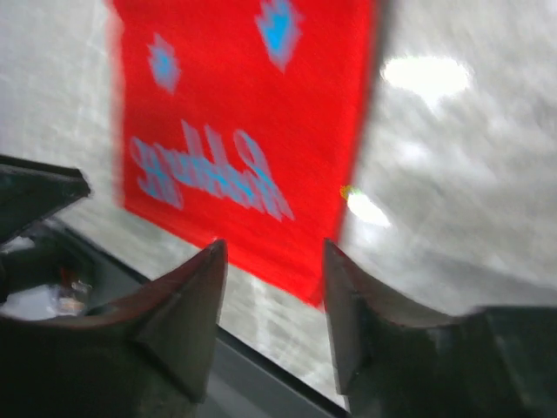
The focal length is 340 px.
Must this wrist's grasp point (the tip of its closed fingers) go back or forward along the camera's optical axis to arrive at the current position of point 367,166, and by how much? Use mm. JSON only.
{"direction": "forward", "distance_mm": 47}

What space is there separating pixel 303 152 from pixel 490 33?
4.43 inches

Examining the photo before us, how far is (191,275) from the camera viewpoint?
0.335 ft

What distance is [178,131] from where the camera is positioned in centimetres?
29.0

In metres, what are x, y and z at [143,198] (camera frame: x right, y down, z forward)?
(-0.143, -0.008, 0.343)

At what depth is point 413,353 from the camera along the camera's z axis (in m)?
0.048

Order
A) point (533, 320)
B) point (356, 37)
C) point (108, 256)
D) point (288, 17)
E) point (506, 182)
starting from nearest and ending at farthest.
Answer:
1. point (533, 320)
2. point (506, 182)
3. point (356, 37)
4. point (288, 17)
5. point (108, 256)

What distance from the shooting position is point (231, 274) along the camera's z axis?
0.280 metres

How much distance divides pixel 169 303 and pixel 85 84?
0.392 meters

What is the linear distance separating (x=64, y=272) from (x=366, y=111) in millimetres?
456

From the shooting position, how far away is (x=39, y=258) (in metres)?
0.440

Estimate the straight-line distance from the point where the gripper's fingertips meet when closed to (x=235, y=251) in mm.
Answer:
128

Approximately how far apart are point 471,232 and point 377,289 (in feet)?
0.338

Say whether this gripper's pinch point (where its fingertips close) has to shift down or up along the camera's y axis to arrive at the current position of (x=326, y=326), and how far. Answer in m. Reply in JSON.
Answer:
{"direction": "down", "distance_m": 0.062}

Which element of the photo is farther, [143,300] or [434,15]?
[434,15]

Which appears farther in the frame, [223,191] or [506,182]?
[223,191]

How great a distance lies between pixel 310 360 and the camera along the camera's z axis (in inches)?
9.59

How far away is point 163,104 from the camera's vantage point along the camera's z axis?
297mm

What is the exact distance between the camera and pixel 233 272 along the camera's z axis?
0.278 meters

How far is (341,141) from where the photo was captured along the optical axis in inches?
7.89

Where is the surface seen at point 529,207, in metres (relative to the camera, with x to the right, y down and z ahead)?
(0.110, 0.000, 0.153)

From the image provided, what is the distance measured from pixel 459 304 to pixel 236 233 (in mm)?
160

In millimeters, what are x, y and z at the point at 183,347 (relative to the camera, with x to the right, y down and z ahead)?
(-28, 38, 93)

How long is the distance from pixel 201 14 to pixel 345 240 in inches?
7.67

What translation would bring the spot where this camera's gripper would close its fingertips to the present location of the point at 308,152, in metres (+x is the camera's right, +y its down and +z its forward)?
(0.020, -0.052, 0.066)

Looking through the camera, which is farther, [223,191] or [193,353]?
[223,191]

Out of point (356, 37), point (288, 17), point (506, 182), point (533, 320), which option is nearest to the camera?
point (533, 320)
